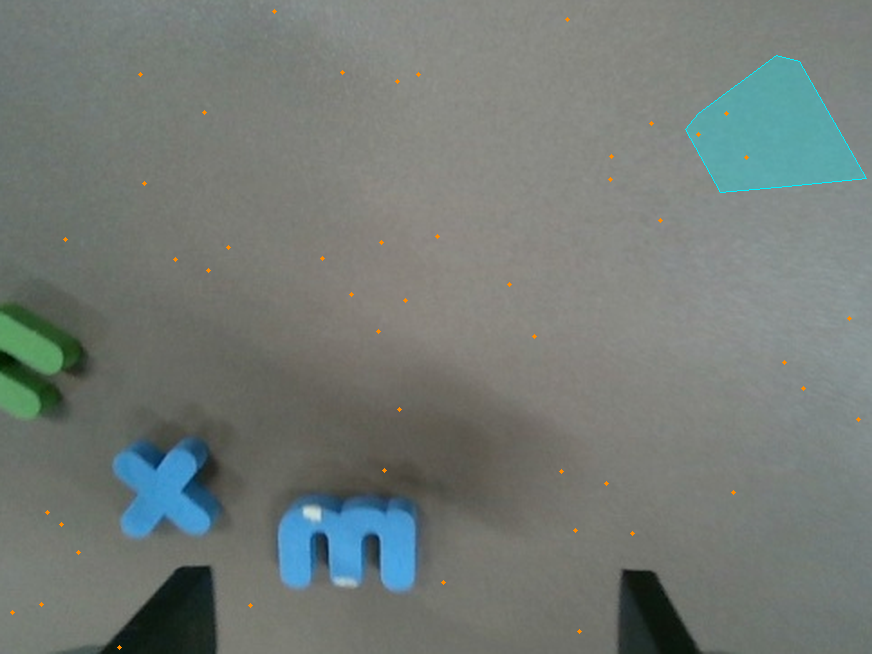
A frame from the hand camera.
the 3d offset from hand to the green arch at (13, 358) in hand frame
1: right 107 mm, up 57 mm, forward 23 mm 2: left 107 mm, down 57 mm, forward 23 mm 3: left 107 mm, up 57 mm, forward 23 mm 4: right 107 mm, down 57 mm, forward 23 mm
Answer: 3
